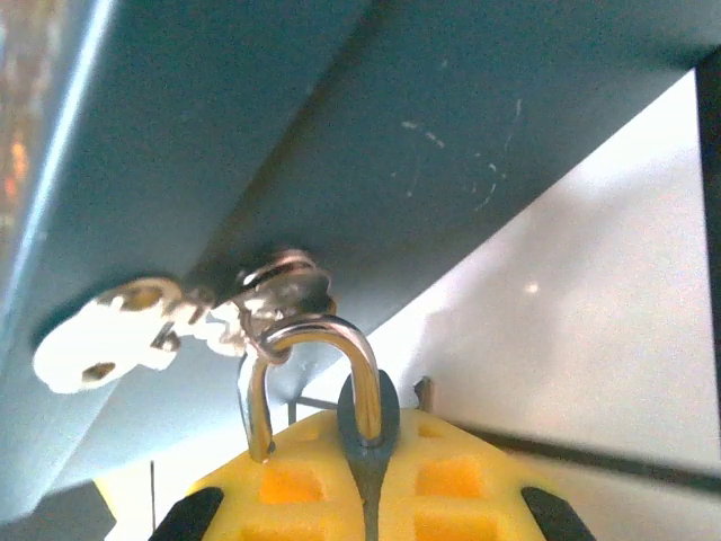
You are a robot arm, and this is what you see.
Q: Is pixel [230, 479] farther from the camera than pixel [86, 490], or is it the other way around? Return JSON.
A: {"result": "pixel [86, 490]"}
Q: camera to pixel [703, 519] distance pls
Give it in cm. Return JSON.
A: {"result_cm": 6.6}
Q: Tell me how far into the scene pixel [257, 275] sits, measured from the camera. Give it in cm. Return JSON.
A: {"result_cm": 6.3}
Q: What depth would a depth sensor at the camera report for pixel [653, 409] in cm? Return JSON.
A: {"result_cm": 7.1}
Q: Between pixel [230, 479] and pixel [653, 409], how far is it in cm? Return JSON.
A: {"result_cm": 6.7}
Q: Give me the depth of pixel [669, 386]. Give it in cm. Return JSON.
A: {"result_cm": 6.9}
